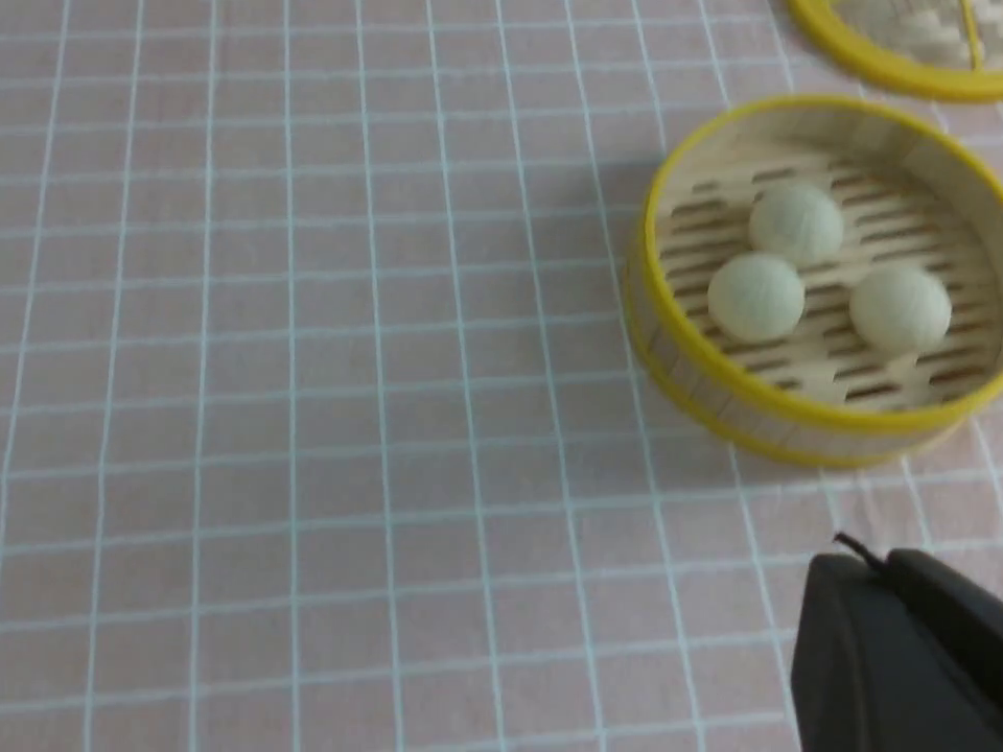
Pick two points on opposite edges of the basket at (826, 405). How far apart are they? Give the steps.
Real size ≈ 21.7 cm
Edge pixels: (770, 457), (901, 114)
Size in pixels = √((901 - 770)² + (457 - 114)²) = 367 px
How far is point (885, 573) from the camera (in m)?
0.108
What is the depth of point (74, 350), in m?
0.531
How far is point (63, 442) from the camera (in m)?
0.507
